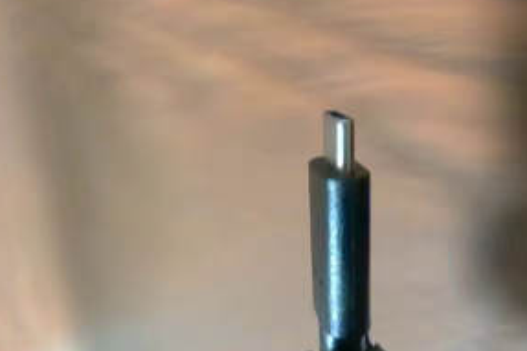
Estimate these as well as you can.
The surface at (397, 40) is 0 mm above the tabletop.
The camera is 86 mm above the tabletop.
